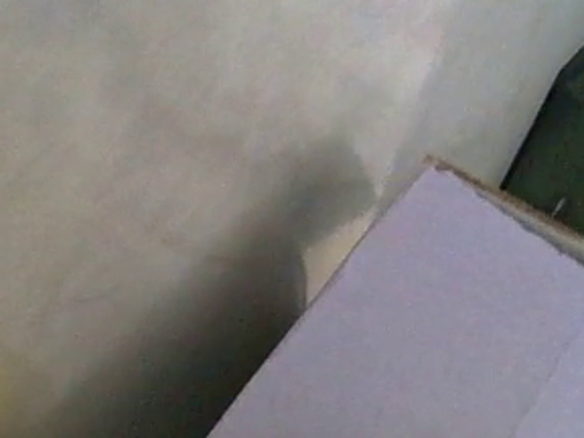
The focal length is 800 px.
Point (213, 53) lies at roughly 3.1 inches from the camera.
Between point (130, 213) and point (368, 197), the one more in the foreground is point (130, 213).
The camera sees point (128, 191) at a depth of 3.2 inches.
